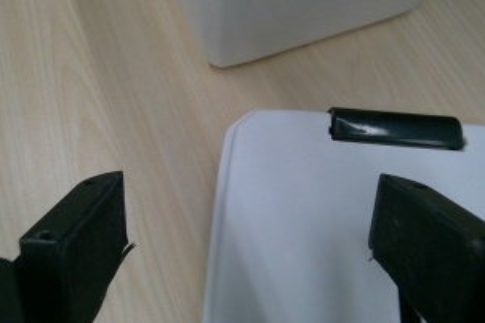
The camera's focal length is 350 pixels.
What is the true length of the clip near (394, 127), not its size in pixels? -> Approximately 0.067m.
